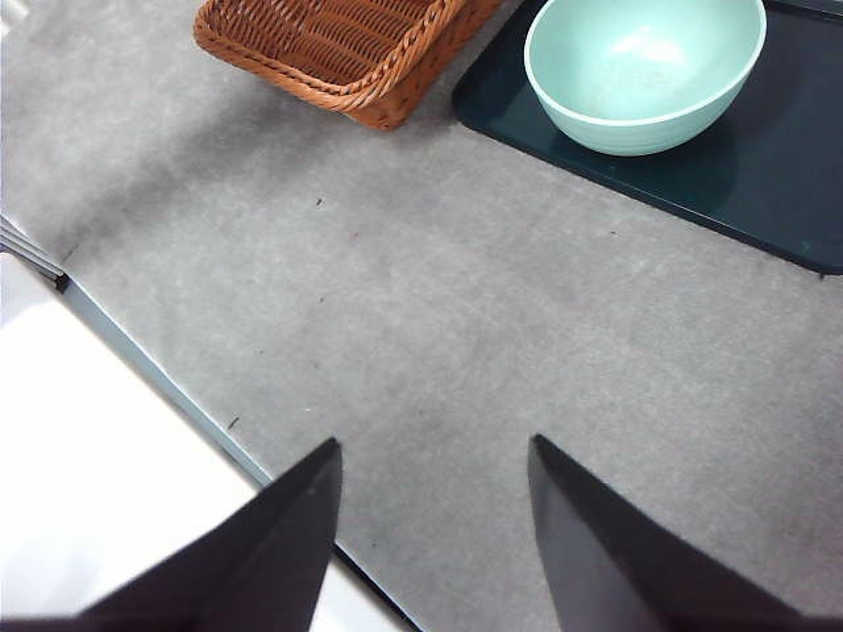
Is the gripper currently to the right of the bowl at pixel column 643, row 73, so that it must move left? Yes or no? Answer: no
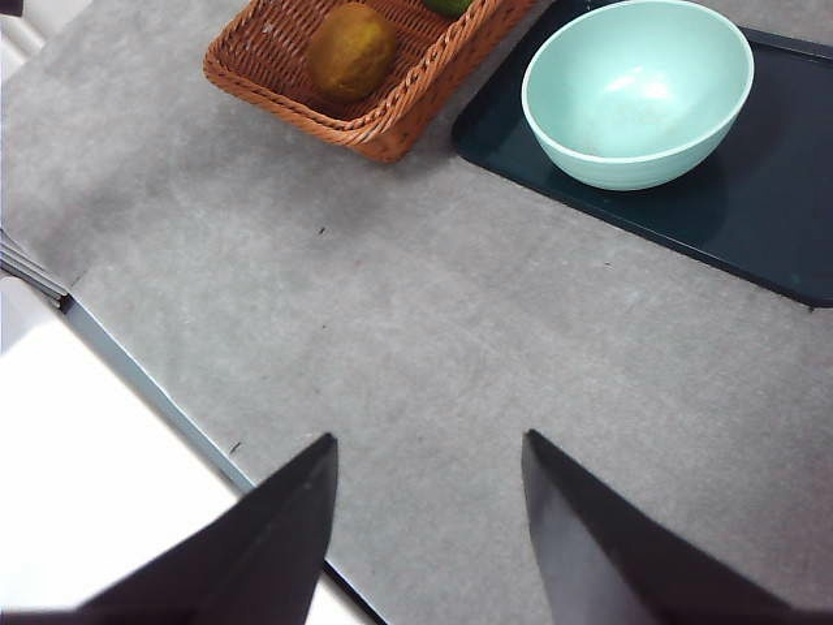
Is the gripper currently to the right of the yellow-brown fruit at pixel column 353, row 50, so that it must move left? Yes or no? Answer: yes
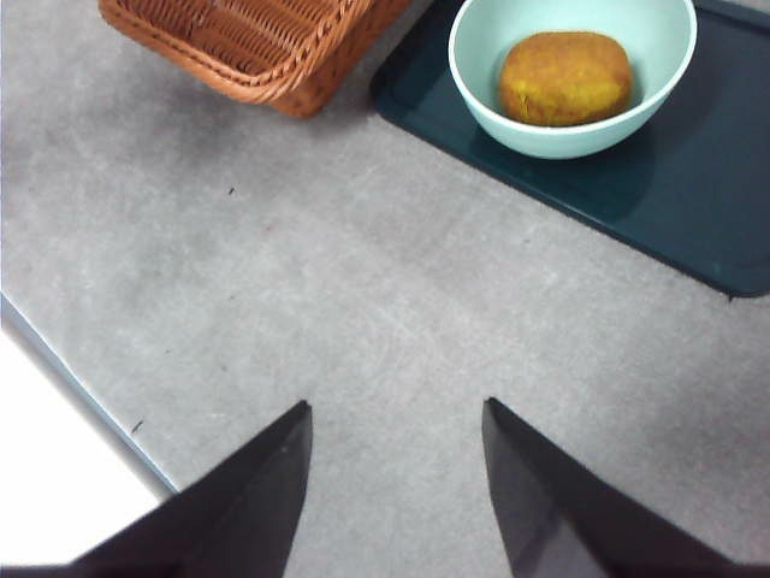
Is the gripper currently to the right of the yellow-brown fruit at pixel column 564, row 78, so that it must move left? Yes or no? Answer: no
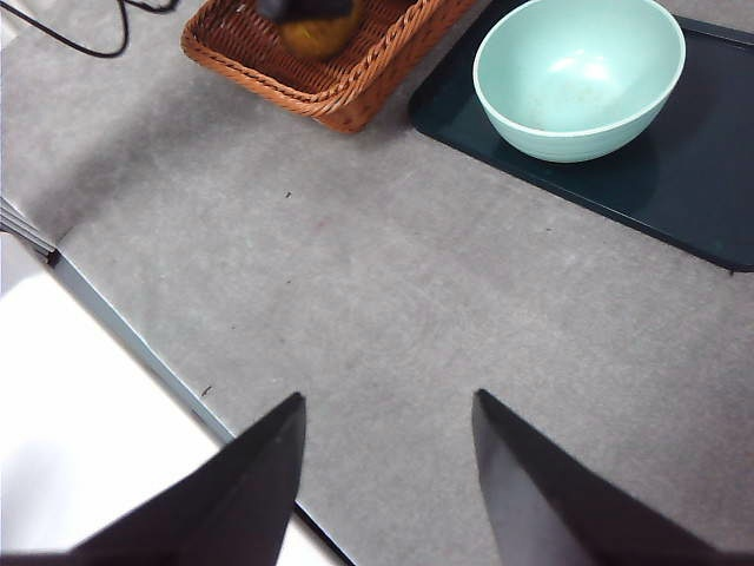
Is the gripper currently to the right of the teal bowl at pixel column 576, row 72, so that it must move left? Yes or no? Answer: no
